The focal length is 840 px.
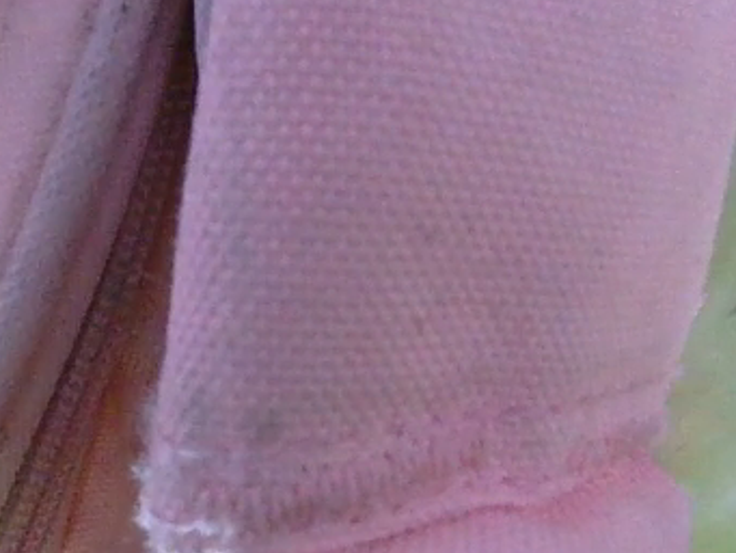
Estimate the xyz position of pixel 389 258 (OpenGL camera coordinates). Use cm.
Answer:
(0.1, 0.1, -5.5)

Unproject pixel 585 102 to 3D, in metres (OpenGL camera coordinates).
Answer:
(0.016, 0.012, -0.061)

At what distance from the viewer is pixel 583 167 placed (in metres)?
0.061

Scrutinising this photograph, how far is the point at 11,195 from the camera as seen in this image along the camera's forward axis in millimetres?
82

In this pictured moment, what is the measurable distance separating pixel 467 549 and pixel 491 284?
18mm

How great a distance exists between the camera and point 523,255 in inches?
2.34

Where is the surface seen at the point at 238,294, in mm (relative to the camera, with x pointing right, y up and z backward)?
(-8, -1, -53)

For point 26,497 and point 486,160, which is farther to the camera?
point 26,497

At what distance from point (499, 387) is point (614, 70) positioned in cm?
2.5

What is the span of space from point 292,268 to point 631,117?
2.9 cm

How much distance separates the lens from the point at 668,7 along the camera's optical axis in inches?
2.57

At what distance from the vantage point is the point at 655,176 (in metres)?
0.065

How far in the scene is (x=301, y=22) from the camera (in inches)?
2.11

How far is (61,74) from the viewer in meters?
0.079

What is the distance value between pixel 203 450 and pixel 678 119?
0.144 ft

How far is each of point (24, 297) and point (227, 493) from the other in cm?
4.1

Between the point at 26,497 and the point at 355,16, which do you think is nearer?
the point at 355,16

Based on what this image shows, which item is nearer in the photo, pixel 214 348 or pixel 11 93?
pixel 214 348

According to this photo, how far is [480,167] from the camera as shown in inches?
2.27

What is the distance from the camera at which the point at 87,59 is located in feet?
0.256
